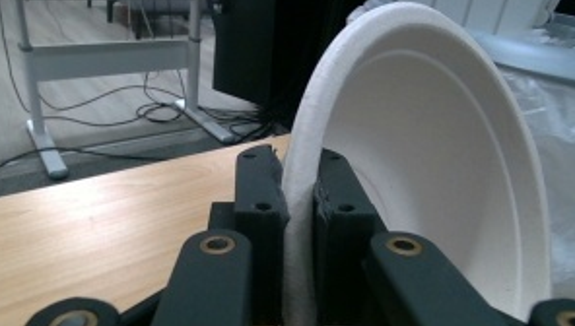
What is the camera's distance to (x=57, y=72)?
1.697 meters

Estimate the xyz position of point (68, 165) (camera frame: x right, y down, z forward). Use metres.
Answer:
(-0.866, 0.011, 1.615)

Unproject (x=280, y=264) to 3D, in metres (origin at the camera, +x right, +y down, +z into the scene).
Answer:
(-0.001, 0.021, 0.084)

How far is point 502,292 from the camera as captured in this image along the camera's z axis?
188mm

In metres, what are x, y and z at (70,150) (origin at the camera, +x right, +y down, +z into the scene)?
(-0.906, -0.053, 1.709)

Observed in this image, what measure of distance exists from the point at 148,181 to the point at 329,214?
1.499ft

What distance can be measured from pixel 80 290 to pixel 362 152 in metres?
0.286

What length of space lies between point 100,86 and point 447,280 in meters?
2.580

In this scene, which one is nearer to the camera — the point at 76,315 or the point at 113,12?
the point at 76,315

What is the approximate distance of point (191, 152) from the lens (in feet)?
6.108

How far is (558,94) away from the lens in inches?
7.58

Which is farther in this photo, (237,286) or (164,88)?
(164,88)

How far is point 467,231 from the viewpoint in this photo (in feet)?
0.644

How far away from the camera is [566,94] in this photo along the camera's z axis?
0.630ft

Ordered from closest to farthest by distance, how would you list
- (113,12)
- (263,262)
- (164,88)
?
(263,262) < (164,88) < (113,12)

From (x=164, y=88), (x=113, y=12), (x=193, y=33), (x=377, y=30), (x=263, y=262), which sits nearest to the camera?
(x=263, y=262)

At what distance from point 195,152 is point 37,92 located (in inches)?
26.68

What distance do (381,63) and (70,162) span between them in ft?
5.720

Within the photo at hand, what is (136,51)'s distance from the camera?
6.142 feet

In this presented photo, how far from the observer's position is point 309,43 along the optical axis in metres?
1.804

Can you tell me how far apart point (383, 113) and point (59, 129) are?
200.7 centimetres

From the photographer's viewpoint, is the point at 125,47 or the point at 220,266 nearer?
the point at 220,266

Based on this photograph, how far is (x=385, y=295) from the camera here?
7.0cm
